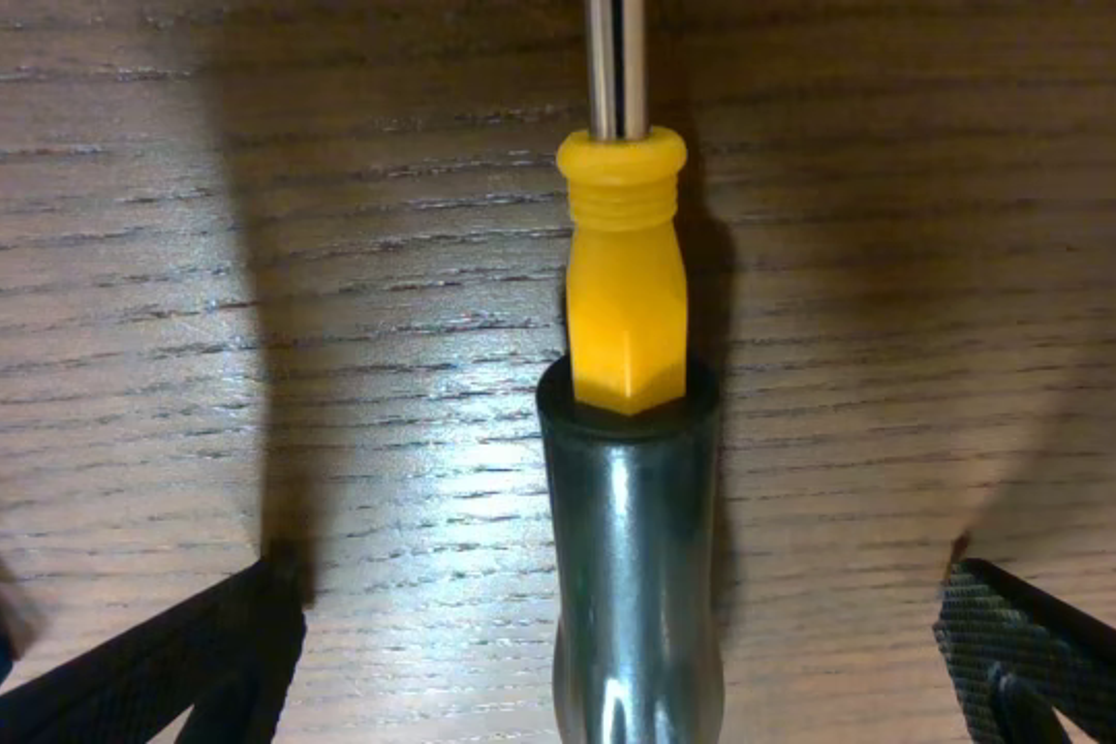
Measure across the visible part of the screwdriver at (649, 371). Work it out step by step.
Actual size ≈ 1.7 cm
Edges: (546, 373), (709, 371)
Size in pixels = sqrt((709 - 546)^2 + (373 - 371)^2) = 163 px
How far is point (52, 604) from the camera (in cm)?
10.0
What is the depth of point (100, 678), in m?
0.062
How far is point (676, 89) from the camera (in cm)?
6.0
